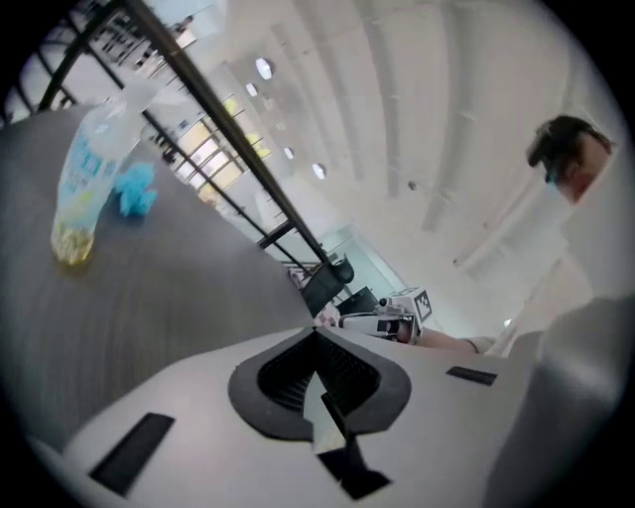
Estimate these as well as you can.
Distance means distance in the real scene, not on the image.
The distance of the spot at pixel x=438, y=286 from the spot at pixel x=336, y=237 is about 326 centimetres.
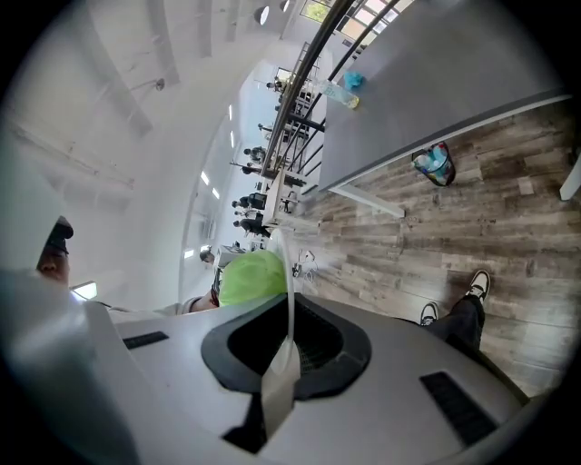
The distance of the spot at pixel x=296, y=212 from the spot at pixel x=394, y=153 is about 294 centimetres.
